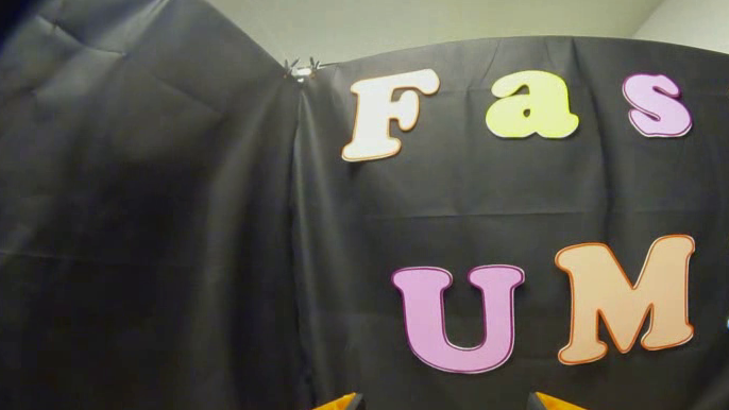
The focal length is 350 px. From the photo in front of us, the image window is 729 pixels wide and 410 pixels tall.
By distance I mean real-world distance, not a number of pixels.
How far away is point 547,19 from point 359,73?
1280 mm

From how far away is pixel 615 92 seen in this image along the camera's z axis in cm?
66.3

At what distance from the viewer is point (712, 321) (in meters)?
0.43

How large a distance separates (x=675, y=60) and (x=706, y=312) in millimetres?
848

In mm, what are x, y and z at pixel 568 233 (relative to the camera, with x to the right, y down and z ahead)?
(434, 61, 633)

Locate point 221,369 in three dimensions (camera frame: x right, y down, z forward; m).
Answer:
(-0.311, 0.353, 0.573)

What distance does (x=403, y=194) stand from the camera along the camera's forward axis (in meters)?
0.81

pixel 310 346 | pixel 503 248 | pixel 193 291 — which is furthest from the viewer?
pixel 310 346

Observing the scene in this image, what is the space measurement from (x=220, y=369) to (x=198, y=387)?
7.3cm

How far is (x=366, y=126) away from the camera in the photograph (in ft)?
3.02

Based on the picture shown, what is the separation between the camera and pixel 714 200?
496 mm

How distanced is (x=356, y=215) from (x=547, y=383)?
65.0cm

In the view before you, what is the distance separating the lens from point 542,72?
75.5 cm

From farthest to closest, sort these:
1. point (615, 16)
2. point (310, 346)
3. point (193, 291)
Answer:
point (615, 16), point (310, 346), point (193, 291)

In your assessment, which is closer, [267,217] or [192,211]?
[192,211]

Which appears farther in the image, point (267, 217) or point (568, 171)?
point (267, 217)

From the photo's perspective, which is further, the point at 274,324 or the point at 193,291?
the point at 274,324

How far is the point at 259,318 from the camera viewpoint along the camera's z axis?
727mm

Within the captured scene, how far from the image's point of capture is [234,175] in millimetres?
750

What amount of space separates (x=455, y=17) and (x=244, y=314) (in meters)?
1.75

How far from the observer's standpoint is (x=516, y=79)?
775 mm

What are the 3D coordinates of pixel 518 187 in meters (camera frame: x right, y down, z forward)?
(0.340, -0.051, 0.704)

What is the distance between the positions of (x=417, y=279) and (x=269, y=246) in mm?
377
